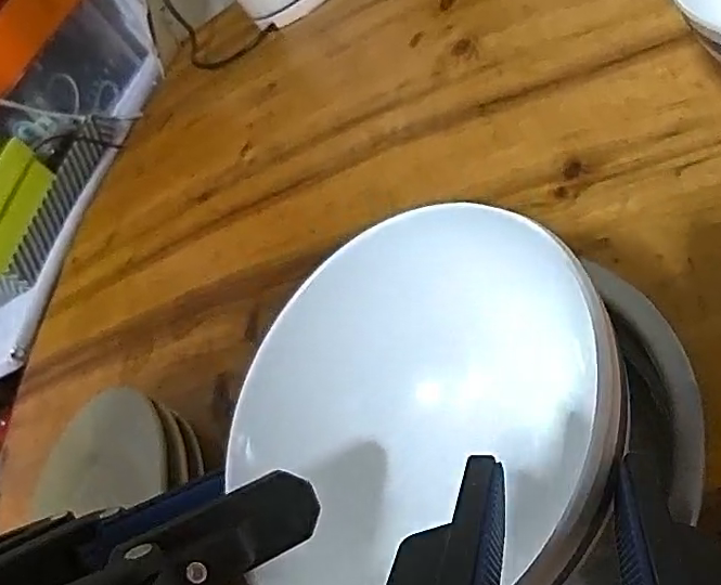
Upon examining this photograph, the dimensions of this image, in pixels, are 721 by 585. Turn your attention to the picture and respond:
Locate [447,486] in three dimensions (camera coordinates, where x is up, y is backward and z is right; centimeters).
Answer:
(-5.1, -17.0, 2.2)

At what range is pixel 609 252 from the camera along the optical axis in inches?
8.52

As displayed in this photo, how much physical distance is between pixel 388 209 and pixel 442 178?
30 millimetres

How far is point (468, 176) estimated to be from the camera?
0.940 feet

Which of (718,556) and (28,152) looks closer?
(718,556)

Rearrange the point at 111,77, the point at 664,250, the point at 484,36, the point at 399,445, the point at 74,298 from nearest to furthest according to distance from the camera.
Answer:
1. the point at 399,445
2. the point at 664,250
3. the point at 484,36
4. the point at 74,298
5. the point at 111,77

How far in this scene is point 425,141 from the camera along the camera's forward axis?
12.67 inches

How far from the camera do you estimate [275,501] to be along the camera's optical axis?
158 millimetres

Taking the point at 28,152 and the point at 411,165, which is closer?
the point at 411,165

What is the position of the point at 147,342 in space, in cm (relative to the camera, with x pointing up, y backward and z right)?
(-3.0, -40.3, -13.5)

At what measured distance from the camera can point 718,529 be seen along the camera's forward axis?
0.147m

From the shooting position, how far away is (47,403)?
0.479 m

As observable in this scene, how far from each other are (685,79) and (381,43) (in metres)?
0.231

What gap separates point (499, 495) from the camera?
0.107m

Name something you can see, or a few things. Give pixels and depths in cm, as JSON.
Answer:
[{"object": "steel bowl", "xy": [665, 389], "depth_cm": 13.8}, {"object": "white bowl", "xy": [421, 389], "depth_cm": 18.2}]

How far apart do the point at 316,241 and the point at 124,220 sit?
286 mm

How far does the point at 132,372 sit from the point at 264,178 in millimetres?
144

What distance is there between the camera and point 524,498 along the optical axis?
0.484 feet
